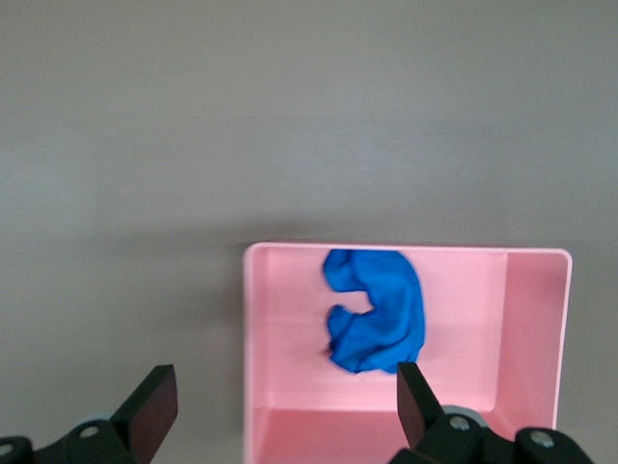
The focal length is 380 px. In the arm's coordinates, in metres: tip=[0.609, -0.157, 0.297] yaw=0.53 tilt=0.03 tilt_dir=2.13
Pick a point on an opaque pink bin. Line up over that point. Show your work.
Opaque pink bin: pixel (490, 358)
Going straight down, the gripper lands at: (300, 260)
Offset right in the image ≈ 0.244 m
Offset up in the image ≈ -0.133 m
Image right, in the arm's axes = (cos(yaw), sin(yaw)) = (cos(0.53), sin(0.53)) = (0.863, 0.506)
Image up, in the arm's axes = (-sin(yaw), cos(yaw)) = (-0.506, 0.863)
Move = offset right · image right + offset up · image up = 0.244 · (0.863, 0.506) + (-0.133) · (-0.506, 0.863) = (0.278, 0.009) m
New position = tip + move = (0.609, -0.157) + (0.278, 0.009) = (0.887, -0.148) m
Distance to move = √(0.278² + 0.009²) = 0.278 m
Lined up before the move (within 0.02 m)? 0.278 ≥ 0.02, so no
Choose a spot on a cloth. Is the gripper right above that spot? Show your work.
Cloth: pixel (382, 337)
Going straight down, the gripper lands at: (300, 260)
Offset right in the image ≈ 0.094 m
Offset up in the image ≈ -0.084 m
Image right, in the arm's axes = (cos(yaw), sin(yaw)) = (cos(0.53), sin(0.53)) = (0.863, 0.506)
Image up, in the arm's axes = (-sin(yaw), cos(yaw)) = (-0.506, 0.863)
Move = offset right · image right + offset up · image up = 0.094 · (0.863, 0.506) + (-0.084) · (-0.506, 0.863) = (0.124, -0.025) m
New position = tip + move = (0.609, -0.157) + (0.124, -0.025) = (0.733, -0.182) m
Distance to move = √(0.124² + (-0.025)²) = 0.126 m
Lined up (within 0.02 m)? 0.126 ≥ 0.02, so no
